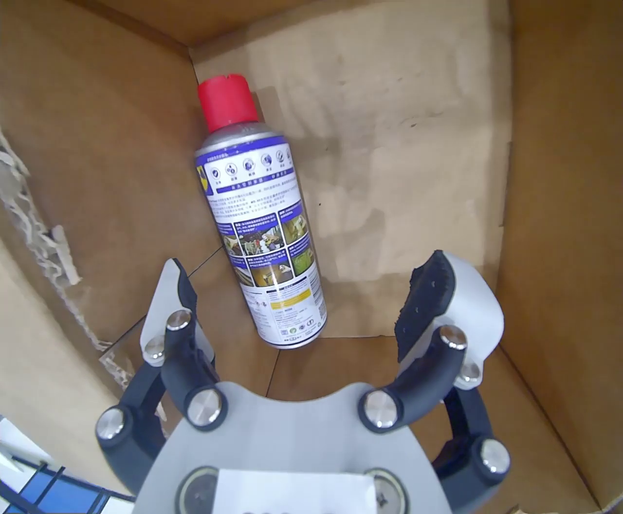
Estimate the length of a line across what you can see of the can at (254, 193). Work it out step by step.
Physical size ≈ 19.6 cm
Edges: (214, 77), (307, 344)
Size in pixels = √((307 - 214)² + (344 - 77)²) = 283 px
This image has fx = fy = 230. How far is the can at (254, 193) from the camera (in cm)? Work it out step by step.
Depth = focal length × physical size / size in pixels = 230 × 19.6 / 283 = 15.9 cm
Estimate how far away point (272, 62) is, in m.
0.16
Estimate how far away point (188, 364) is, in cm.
7.0
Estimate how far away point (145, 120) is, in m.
0.12
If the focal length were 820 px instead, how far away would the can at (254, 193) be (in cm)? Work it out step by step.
Depth = focal length × physical size / size in pixels = 820 × 19.6 / 283 = 56.8 cm
